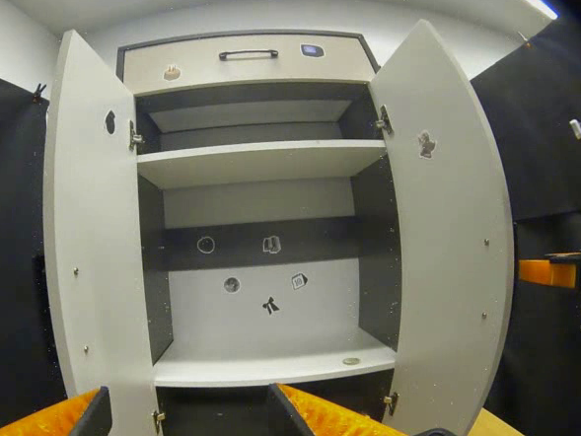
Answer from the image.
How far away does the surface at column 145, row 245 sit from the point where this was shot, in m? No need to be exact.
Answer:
The surface at column 145, row 245 sits about 0.54m away.
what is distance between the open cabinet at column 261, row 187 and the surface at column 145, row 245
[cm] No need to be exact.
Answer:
Close to 34cm.
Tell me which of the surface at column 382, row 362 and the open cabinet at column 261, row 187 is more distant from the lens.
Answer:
The farther one is the open cabinet at column 261, row 187.
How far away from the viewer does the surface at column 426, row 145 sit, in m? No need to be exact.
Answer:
Close to 0.45m.
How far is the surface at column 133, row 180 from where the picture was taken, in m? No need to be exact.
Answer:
0.47m from the camera.
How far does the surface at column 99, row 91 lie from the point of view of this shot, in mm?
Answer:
That's 347mm.
